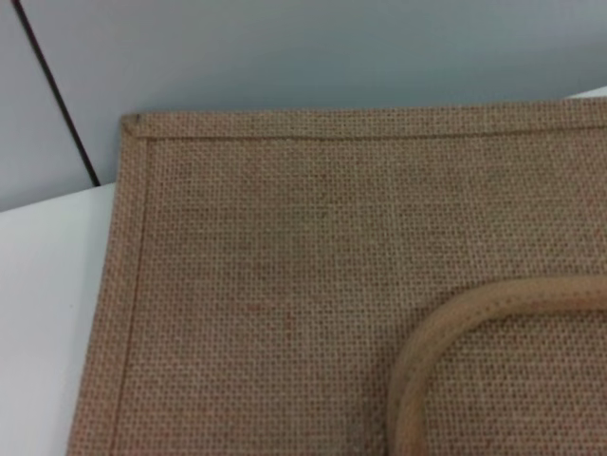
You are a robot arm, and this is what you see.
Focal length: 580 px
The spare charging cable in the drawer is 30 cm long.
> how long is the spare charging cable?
The spare charging cable is 30 cm long.
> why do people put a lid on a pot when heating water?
A lid keeps heat in so the water boils faster.
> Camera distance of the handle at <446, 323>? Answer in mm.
about 214 millimeters
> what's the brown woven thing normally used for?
It's normally used for carrying things like groceries.
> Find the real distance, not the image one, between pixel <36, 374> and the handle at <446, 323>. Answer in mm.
about 153 millimeters
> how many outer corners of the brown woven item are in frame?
Just one
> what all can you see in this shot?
A brown woven bag with a tan handle, a white surface under it and a grey panel behind.
